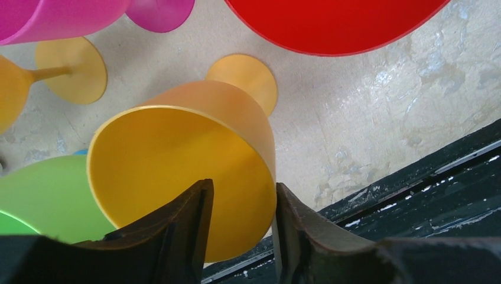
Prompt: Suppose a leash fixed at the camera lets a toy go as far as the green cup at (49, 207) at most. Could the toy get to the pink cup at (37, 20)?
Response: yes

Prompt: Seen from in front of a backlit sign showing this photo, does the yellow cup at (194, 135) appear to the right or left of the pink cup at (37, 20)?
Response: right

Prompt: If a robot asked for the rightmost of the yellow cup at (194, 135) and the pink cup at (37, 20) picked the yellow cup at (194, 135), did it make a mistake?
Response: no

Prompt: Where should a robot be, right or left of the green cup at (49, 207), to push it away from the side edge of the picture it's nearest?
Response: left

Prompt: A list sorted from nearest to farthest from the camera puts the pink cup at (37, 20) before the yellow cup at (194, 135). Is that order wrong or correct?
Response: correct

